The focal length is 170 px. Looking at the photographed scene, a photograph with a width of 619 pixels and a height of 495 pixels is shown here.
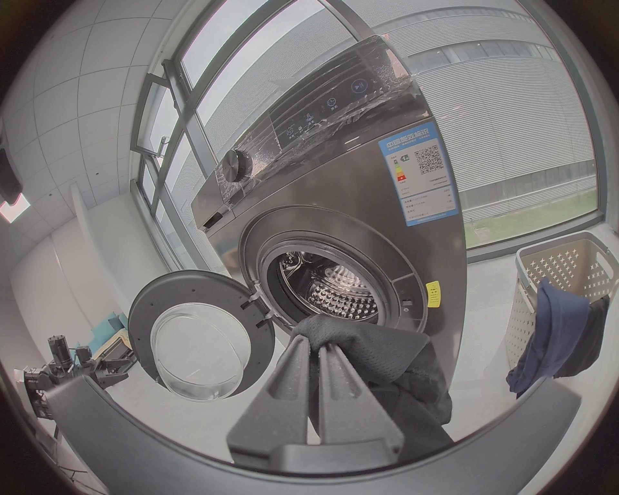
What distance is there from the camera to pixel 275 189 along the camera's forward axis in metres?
0.26

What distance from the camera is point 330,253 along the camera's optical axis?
0.905 ft

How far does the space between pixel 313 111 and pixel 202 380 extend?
71.0cm

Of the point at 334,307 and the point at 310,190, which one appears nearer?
the point at 310,190

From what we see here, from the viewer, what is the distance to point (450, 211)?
0.16 m

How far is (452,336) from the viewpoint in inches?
9.06

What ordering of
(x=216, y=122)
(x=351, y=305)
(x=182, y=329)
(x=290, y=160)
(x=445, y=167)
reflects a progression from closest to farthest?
1. (x=445, y=167)
2. (x=290, y=160)
3. (x=182, y=329)
4. (x=351, y=305)
5. (x=216, y=122)

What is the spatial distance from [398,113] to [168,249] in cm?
418.0

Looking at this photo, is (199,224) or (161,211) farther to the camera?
(161,211)

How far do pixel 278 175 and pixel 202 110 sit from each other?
5.673 feet

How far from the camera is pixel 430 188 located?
15.9 centimetres

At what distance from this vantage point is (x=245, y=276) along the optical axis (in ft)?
1.53

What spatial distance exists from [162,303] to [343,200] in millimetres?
489

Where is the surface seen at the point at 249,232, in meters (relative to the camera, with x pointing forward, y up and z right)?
(0.355, 0.032, -0.134)

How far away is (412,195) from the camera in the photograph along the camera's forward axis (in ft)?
0.57

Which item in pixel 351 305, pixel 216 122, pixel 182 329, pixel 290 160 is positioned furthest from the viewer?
pixel 216 122

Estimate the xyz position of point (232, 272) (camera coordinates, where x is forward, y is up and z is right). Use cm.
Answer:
(49.5, -7.9, -24.6)

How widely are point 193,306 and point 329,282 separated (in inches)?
19.41

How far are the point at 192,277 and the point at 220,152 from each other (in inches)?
53.90

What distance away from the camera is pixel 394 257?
228 mm

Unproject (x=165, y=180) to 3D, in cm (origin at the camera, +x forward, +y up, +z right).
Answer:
(193.6, 101.0, -219.4)

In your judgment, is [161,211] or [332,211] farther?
[161,211]

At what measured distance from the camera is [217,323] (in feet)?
1.29
